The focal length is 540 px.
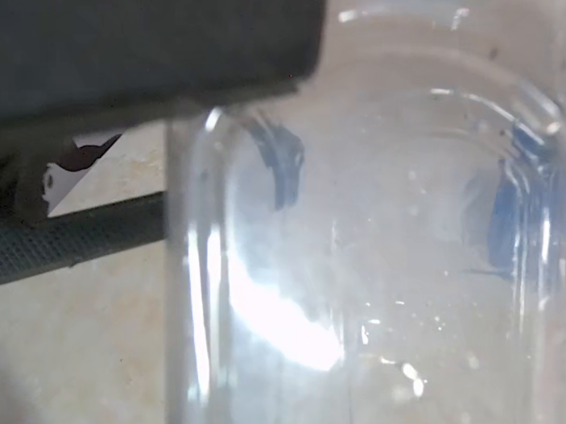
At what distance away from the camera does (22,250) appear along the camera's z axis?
0.452ft

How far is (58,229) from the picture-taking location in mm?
138

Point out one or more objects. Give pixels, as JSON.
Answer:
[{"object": "clear plastic bottle", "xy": [414, 339]}]

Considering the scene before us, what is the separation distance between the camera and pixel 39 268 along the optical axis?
0.14 metres

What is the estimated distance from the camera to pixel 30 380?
49.0 cm
